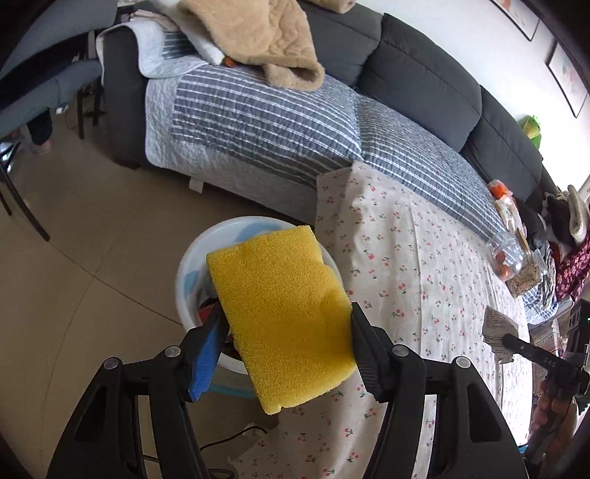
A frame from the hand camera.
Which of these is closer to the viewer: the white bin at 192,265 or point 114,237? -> white bin at 192,265
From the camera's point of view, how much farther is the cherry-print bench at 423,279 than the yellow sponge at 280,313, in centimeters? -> 20.2
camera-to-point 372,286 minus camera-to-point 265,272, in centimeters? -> 16.2
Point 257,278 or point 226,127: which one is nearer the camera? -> point 257,278
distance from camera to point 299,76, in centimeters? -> 40.2
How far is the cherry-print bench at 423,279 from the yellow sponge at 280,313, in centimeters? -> 29.1
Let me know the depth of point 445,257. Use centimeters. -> 35.4
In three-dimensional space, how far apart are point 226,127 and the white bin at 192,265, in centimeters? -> 34.5
